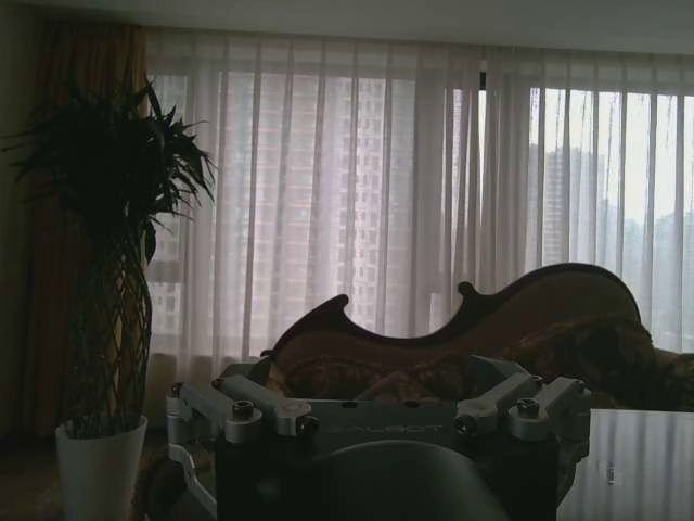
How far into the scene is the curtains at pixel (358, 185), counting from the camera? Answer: 2449 mm.
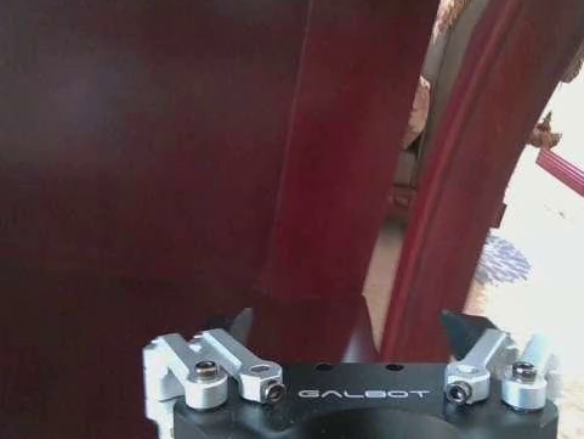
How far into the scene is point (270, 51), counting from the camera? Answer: 697 mm.
